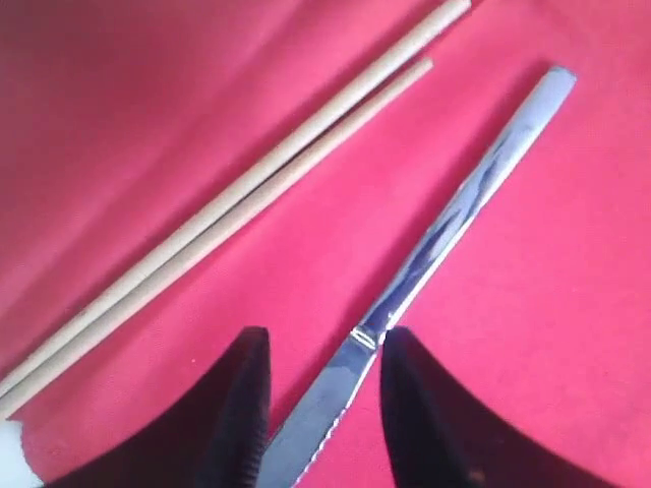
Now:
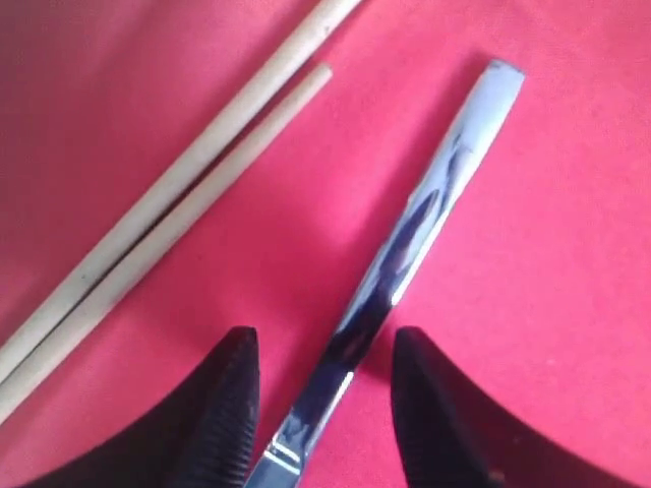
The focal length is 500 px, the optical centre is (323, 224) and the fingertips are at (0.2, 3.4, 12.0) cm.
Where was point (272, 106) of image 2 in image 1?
[382, 86]
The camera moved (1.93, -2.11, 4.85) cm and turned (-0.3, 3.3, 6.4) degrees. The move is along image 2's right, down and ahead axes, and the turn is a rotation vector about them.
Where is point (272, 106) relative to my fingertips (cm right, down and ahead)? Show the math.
Match in image 1: (382, 86)
Lens distortion: small
Without the rotation = (382, 86) rotated by (0.3, -3.3, -6.4) degrees = (337, 80)
Shift in x = 337 - 272 = 65 px
Pixels from centre = 337 - 323 = 14 px
Depth = (focal length · move right - pixels from centre · move ahead) / shift = (500 · 1.93 - 14 · 4.85) / 65 = (965 - 67.9) / 65 = 897.1 / 65 = 13.8 cm
Right of the camera = (x - centre x) · depth / focal length = (272 - 323) · 13.8 / 500 = -1.4 cm
Down from the camera = (y - centre y) · depth / focal length = (106 - 224) · 13.8 / 500 = -3.3 cm
Offset = (right, down, depth) - fingertips = (-1.4, -3.3, 13.8) - (0.2, 3.4, 12.0) = (-1.6, -6.7, 1.8) cm
Is that point where the fingertips would close? no
